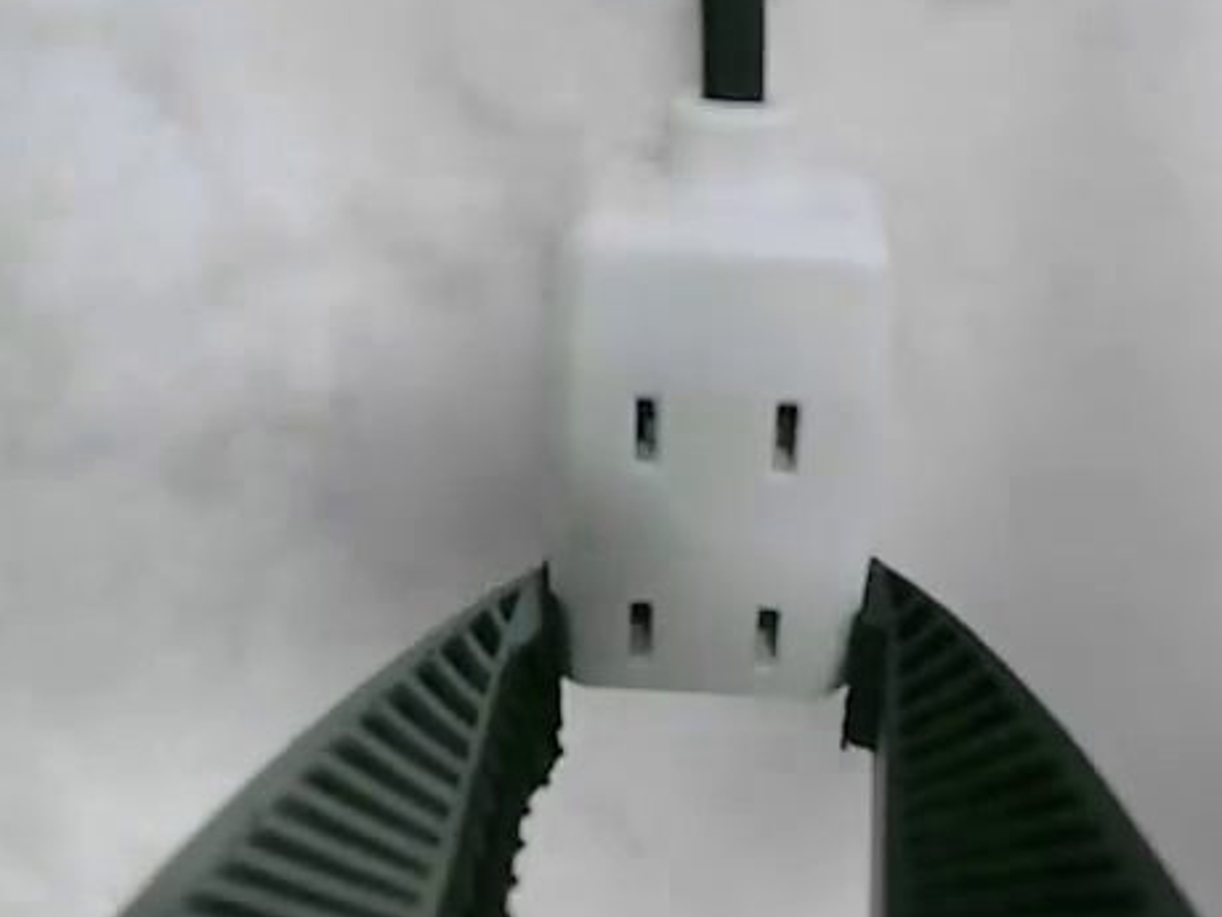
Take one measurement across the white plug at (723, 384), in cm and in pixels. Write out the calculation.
Actual span ≈ 5.5 cm
Opposite edges: (712, 690), (734, 103)
Apparent span = sqrt((734 - 712)^2 + (690 - 103)^2) = 587 px
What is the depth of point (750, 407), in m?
0.10
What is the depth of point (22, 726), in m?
0.15
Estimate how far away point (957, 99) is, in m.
0.10
